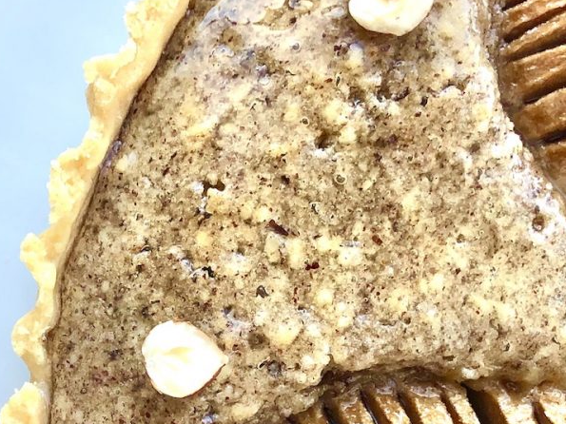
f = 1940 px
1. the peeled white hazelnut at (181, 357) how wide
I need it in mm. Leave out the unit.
12
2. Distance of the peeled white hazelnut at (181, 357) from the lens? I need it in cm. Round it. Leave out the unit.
29
